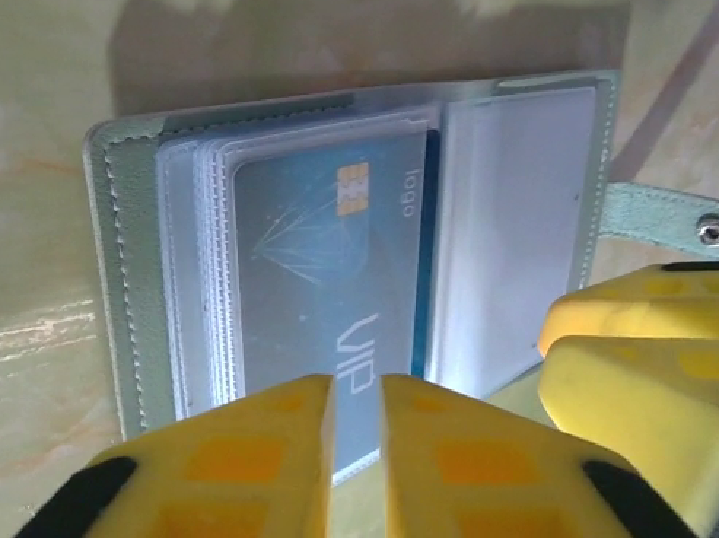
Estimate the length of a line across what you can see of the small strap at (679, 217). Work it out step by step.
Actual size ≈ 1.9 cm
Edges: (673, 248), (685, 193)
Apparent size = √((685 − 673)² + (248 − 193)²) = 56 px
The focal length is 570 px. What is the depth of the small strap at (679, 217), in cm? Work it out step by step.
Depth = focal length × actual size ÷ apparent size = 570 × 1.9 ÷ 56 = 19.3 cm
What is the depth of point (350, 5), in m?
0.125
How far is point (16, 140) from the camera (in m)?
0.095
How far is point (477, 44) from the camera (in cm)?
15.0
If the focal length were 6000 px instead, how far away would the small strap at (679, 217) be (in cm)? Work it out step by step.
Depth = focal length × actual size ÷ apparent size = 6000 × 1.9 ÷ 56 = 203.6 cm
